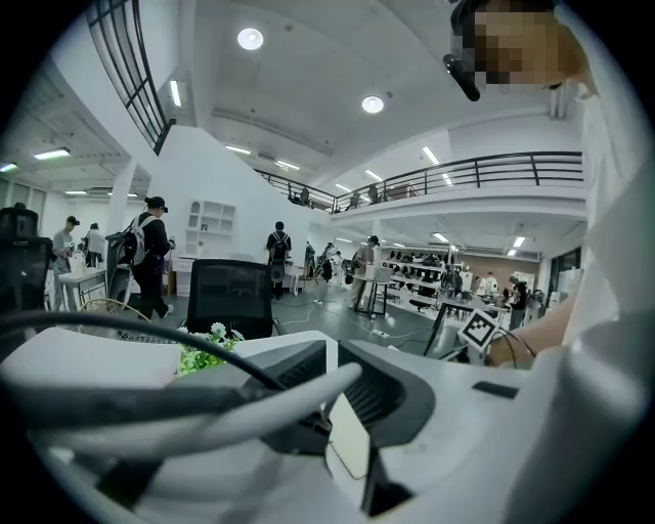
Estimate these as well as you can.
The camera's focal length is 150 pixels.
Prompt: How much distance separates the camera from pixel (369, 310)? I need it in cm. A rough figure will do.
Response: Around 295 cm.

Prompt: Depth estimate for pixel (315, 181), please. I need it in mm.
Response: That's 7827 mm.

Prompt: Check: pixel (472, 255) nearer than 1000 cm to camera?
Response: Yes

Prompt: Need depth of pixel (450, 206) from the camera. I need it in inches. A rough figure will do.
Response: It's roughly 108 in from the lens.

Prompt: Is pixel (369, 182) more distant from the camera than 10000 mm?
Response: No

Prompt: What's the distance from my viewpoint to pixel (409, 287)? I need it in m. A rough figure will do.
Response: 4.26 m.

